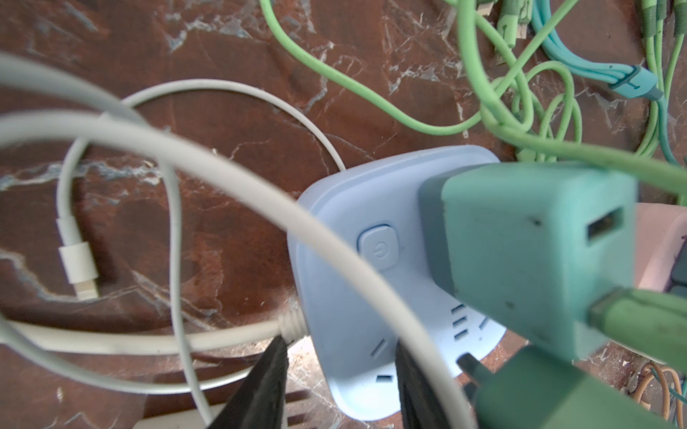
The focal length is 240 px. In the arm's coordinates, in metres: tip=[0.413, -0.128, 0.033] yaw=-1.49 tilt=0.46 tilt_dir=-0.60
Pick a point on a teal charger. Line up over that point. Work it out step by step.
Teal charger: pixel (528, 228)
Where the gripper would land: (339, 352)
Offset right in the picture: about 0.027 m
Offset up in the picture: about 0.052 m
Picture right, in the arm's axes = (cos(yaw), sin(yaw)) = (cos(-1.49), sin(-1.49)) = (0.081, -0.997)
Picture up, in the arm's axes = (-sin(yaw), cos(yaw)) = (0.997, 0.081)
Move = offset right * picture right + offset up * picture up = 0.027 * (0.081, -0.997) + 0.052 * (0.997, 0.081) = (0.054, -0.023) m
Target = tip + move = (0.413, -0.128) + (0.054, -0.023) = (0.467, -0.151) m
Length of the move = sqrt(0.054^2 + (-0.023)^2) = 0.059 m
Lined up before moving (within 0.02 m)? 0.059 >= 0.02, so no
